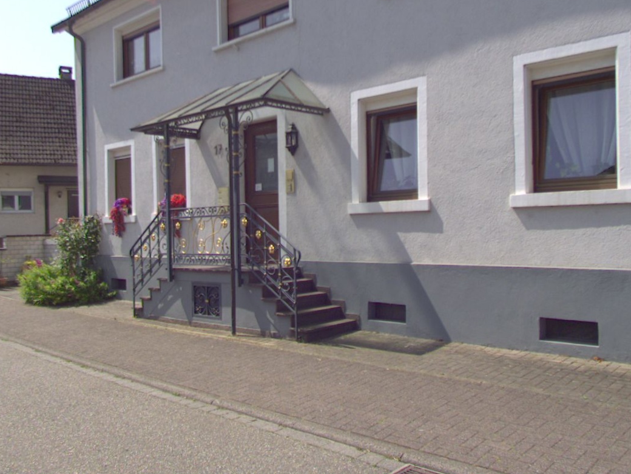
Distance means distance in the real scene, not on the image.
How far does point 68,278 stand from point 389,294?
7342 mm

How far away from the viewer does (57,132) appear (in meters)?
27.6

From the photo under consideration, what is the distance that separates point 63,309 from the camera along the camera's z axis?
38.5 feet

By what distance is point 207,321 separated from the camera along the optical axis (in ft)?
28.9

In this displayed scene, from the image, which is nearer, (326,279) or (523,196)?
(523,196)

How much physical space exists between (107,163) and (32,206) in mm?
23149

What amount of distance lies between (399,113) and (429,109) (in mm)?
760

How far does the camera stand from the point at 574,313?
20.9 feet

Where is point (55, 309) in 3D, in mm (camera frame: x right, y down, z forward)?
(-5098, 1378, 11632)

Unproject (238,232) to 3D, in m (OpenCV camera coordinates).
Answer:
(-1.05, -0.06, 8.22)

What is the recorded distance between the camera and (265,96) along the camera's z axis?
7.58 meters

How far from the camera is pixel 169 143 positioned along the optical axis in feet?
37.0

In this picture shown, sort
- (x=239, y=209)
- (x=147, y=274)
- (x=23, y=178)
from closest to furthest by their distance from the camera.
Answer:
(x=239, y=209) → (x=147, y=274) → (x=23, y=178)

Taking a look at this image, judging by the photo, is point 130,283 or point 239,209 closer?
point 239,209

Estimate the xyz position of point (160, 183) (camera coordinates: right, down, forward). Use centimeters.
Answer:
(-298, -100, 1145)

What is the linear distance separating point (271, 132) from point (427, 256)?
340 cm

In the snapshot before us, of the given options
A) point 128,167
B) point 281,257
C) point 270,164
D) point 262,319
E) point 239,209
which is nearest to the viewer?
point 262,319

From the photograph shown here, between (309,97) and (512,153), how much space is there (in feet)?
10.3

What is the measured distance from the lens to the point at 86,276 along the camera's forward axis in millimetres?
13101

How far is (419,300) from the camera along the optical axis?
7.59m

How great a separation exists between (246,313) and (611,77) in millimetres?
5134

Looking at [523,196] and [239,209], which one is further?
[239,209]

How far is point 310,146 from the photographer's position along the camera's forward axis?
880 centimetres
